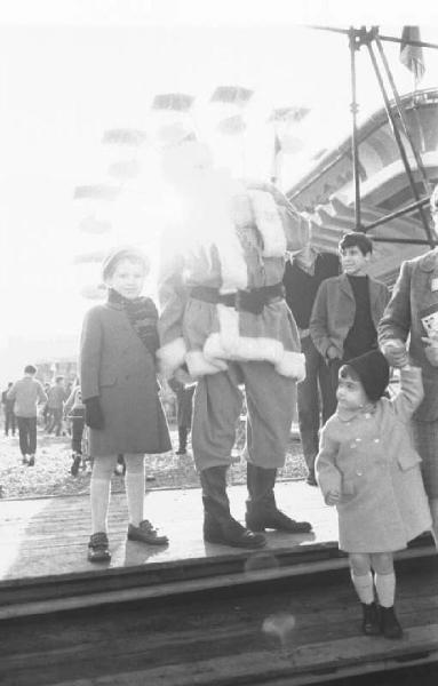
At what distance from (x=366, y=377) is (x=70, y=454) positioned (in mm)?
10481

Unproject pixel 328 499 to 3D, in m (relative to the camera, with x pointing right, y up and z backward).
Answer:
(0.41, -0.59, -2.36)

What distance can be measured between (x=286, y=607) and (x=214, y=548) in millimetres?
397

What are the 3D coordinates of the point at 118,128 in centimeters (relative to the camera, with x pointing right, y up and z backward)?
(-354, 755, -2203)

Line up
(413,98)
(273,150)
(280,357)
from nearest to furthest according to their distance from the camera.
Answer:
1. (280,357)
2. (413,98)
3. (273,150)

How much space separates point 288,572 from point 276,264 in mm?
1415

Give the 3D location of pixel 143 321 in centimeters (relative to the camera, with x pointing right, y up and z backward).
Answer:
(-38, 11, -315)

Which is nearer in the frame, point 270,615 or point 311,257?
point 270,615

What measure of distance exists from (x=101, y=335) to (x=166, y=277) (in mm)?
431

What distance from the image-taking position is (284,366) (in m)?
2.95

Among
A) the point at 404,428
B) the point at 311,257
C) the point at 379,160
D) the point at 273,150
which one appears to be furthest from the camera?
the point at 273,150

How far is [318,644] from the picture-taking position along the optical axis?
7.62 feet

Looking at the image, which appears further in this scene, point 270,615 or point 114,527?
point 114,527

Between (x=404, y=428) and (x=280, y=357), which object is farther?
(x=280, y=357)

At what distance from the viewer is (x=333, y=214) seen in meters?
7.79

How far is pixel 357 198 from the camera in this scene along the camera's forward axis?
498 cm

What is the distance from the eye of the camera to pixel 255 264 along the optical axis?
3010 millimetres

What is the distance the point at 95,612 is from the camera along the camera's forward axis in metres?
2.46

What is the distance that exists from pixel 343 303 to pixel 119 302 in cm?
150

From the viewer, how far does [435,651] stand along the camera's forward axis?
7.54ft

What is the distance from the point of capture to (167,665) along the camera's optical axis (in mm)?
2209

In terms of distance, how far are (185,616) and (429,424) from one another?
125cm

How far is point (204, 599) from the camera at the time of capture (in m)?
2.60
